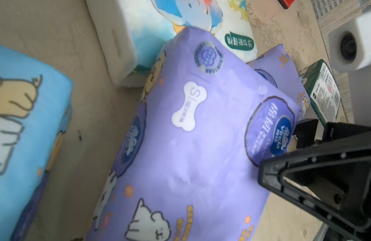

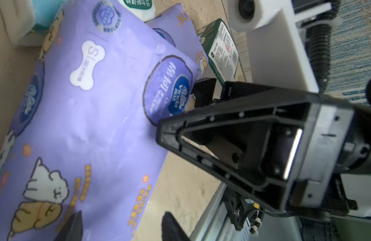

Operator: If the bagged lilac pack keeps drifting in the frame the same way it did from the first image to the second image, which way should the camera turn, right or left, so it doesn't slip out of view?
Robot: Left
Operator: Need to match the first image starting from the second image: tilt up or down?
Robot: Up
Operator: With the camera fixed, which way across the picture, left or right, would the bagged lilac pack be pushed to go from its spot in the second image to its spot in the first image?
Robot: Right
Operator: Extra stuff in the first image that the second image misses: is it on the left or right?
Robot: Left
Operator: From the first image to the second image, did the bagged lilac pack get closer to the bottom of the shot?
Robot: No
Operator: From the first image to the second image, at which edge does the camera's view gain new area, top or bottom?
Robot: Bottom
